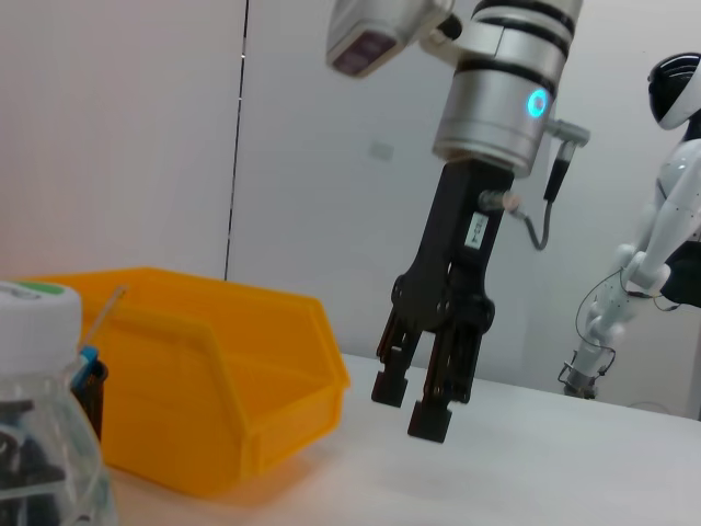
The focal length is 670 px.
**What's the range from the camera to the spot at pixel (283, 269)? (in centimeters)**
Around 88.5 centimeters.

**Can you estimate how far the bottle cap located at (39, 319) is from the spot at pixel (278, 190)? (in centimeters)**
I get 73.4 centimeters.

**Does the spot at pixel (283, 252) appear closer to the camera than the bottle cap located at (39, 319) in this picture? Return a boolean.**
false

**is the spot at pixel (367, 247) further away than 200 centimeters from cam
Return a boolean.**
false

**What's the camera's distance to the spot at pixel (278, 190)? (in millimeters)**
879 millimeters or so.

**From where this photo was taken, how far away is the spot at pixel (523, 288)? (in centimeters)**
Roughly 80.4 centimeters.

